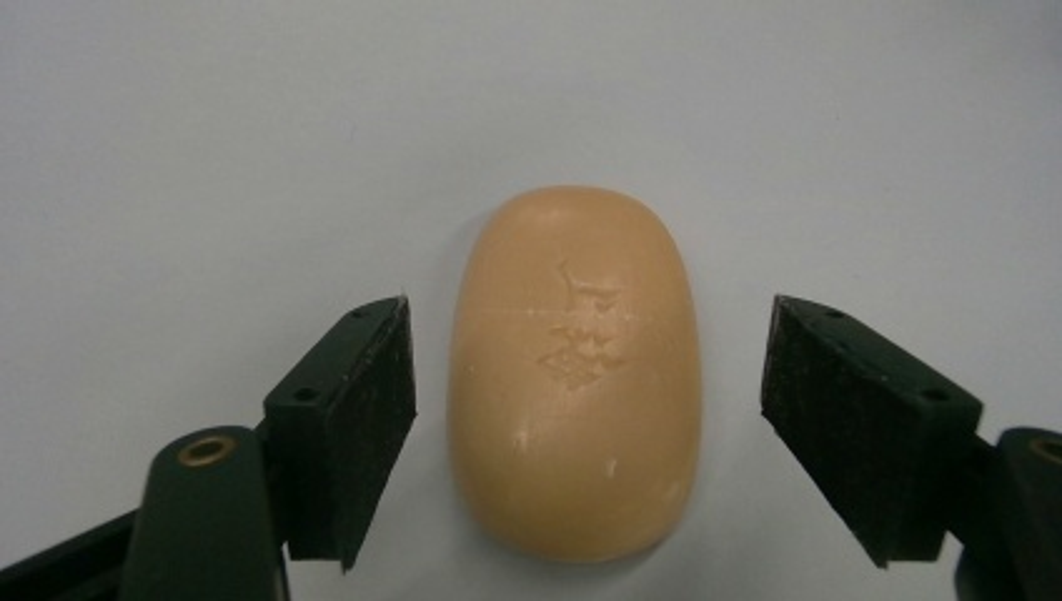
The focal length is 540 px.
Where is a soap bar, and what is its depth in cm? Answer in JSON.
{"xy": [577, 374], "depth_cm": 11.2}
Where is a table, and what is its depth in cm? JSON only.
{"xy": [189, 151], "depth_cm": 17.2}
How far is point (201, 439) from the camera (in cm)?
6.7
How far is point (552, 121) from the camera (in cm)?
18.0
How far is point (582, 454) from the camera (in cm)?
10.5
